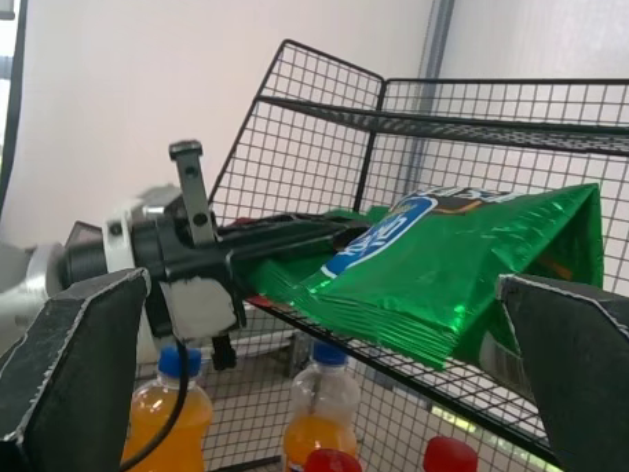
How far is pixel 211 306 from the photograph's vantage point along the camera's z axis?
9.26 inches

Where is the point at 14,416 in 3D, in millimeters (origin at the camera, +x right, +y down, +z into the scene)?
(-33, 20, 57)

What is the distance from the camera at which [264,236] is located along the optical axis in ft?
0.779

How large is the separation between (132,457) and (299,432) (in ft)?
0.480

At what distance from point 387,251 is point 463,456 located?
0.188m

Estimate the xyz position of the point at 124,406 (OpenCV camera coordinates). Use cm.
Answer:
(-3.0, 2.8, 8.6)

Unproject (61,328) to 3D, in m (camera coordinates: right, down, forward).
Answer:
(-0.034, 0.012, 0.071)

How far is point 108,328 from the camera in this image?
0.263 feet

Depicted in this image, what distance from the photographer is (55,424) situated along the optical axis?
6.2 cm

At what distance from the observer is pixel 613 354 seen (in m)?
0.075

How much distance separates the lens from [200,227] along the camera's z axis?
23.1 centimetres

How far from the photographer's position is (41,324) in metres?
0.074

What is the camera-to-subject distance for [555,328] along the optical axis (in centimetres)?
8.9

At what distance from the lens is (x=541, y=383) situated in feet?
0.300

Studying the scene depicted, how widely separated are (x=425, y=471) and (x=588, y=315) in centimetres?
27.9

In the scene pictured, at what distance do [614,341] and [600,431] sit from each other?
1.3cm

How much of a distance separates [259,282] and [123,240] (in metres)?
0.062
